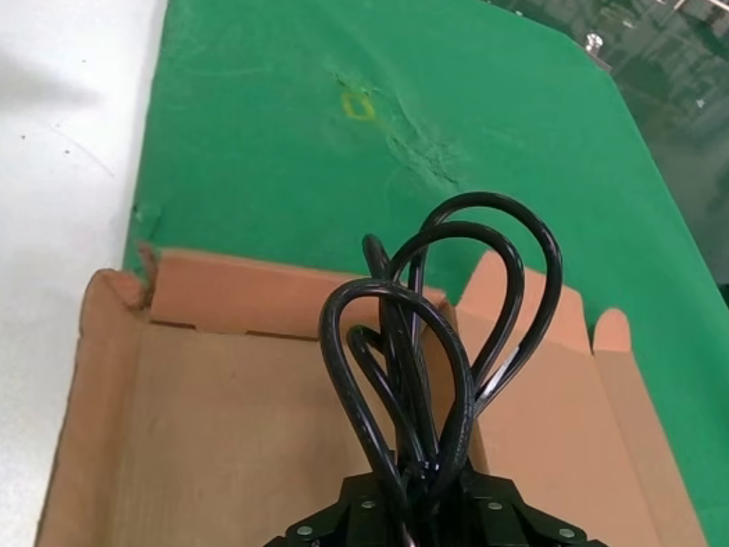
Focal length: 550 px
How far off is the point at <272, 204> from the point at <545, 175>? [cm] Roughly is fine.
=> Best guess: 31 cm.
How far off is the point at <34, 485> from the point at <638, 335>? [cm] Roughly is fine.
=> Best guess: 47 cm.
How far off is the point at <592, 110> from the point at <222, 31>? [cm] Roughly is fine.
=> Best guess: 47 cm.
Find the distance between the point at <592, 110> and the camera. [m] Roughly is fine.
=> Maybe 0.69 m.
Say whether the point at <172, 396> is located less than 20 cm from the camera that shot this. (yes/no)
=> no
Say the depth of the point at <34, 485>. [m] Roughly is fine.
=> Roughly 0.26 m.
